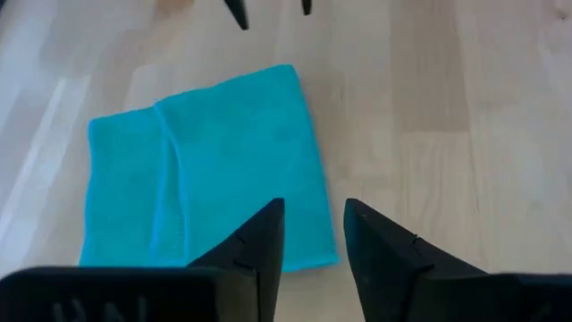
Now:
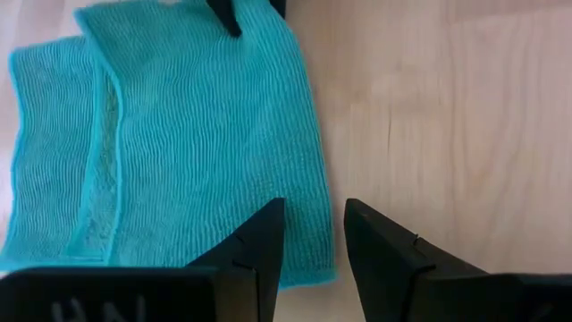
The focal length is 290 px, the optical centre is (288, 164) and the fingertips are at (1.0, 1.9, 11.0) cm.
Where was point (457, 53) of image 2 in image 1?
[405, 153]
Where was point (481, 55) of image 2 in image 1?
[419, 155]
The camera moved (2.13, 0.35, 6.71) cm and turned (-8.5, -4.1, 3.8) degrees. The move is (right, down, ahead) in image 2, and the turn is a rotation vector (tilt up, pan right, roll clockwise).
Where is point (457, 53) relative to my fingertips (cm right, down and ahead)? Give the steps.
In image 1: (405, 153)
Lens distortion: small
Without the rotation = (405, 153) rotated by (8.5, 4.1, -3.8) degrees = (430, 99)
Disparity in y = 99 - 53 = 46 px
Pixels from centre = 99 - 164 = -65 px
Depth = (focal length × move down - pixels from centre × move ahead) / disparity = (290 × 0.35 - (-65) × 6.71) / 46 = (101.5 - (-436.15)) / 46 = 537.65 / 46 = 11.7 cm
Right of the camera = (x - centre x) × depth / focal length = (457 - 288) × 11.7 / 290 = 6.8 cm
Down from the camera = (y - centre y) × depth / focal length = (53 - 164) × 11.7 / 290 = -4.5 cm
Offset = (right, down, depth) - fingertips = (6.8, -4.5, 11.7) - (1.0, 1.9, 11.0) = (5.8, -6.4, 0.7) cm
Between the fingers? no
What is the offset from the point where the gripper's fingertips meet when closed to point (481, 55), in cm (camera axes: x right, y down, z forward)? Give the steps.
In image 1: (419, 155)
Lens distortion: small
Without the rotation = (419, 155) rotated by (8.5, 4.1, -3.8) degrees = (445, 100)
Disparity in y = 100 - 55 = 45 px
Pixels from centre = 100 - 164 = -64 px
Depth = (focal length × move down - pixels from centre × move ahead) / disparity = (290 × 0.35 - (-64) × 6.71) / 45 = (101.5 - (-429.44)) / 45 = 530.94 / 45 = 11.8 cm
Right of the camera ≈ 8.0 cm
Down from the camera ≈ -4.5 cm
Offset = (right, down, depth) - fingertips = (8.0, -4.5, 11.8) - (1.0, 1.9, 11.0) = (7.0, -6.4, 0.8) cm
Between the fingers? no
